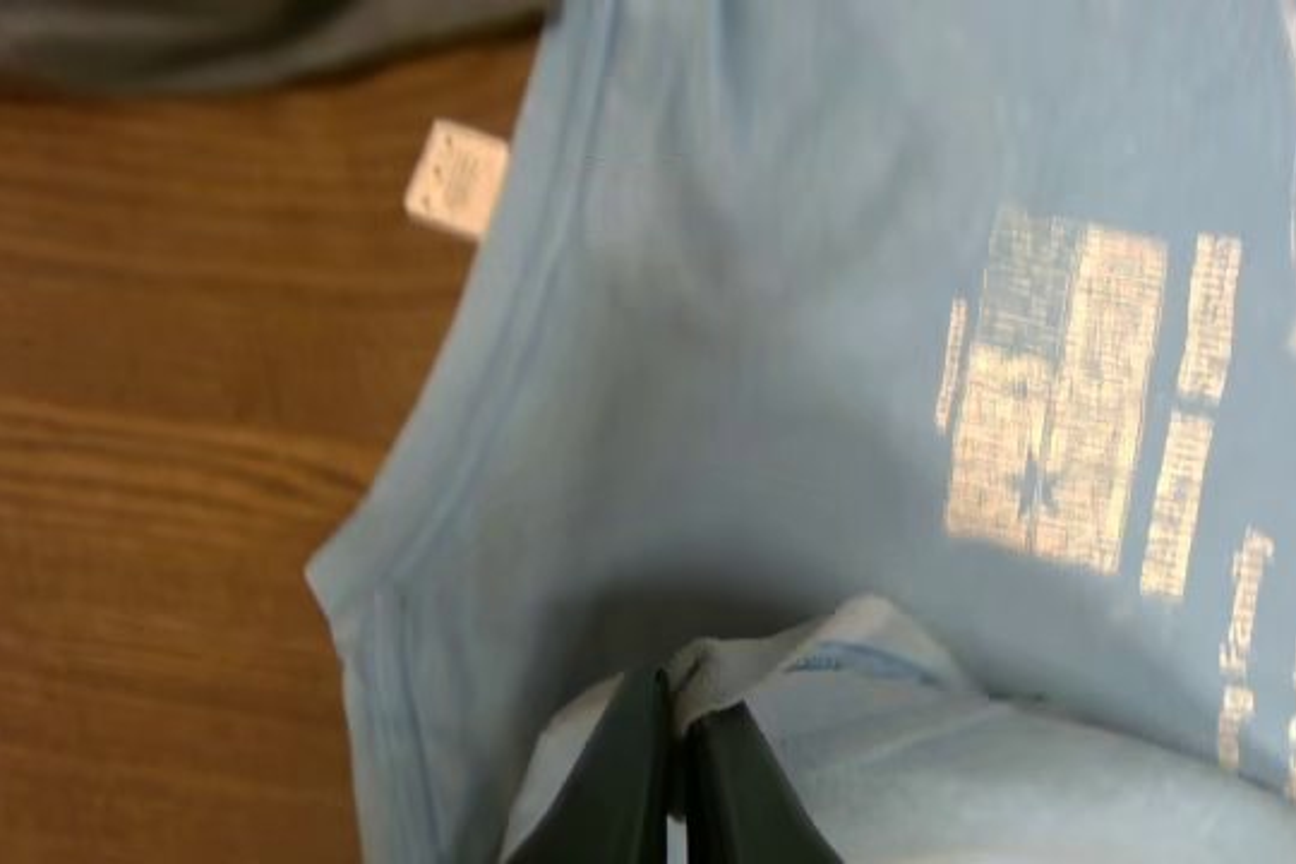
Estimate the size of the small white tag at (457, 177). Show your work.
Real size ≈ 3.0 cm
Opposite edges: (438, 230), (475, 128)
Size in the image = √((475 − 438)² + (230 − 128)²) = 109 px
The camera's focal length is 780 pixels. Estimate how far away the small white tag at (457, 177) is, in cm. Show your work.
Depth = focal length × real size / size in the image = 780 × 3.0 / 109 = 21.5 cm
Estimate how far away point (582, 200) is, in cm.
21.3
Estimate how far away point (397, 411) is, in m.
0.214
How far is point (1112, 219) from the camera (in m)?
0.213
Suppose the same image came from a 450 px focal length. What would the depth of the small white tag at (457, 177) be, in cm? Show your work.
Depth = focal length × real size / size in the image = 450 × 3.0 / 109 = 12.4 cm
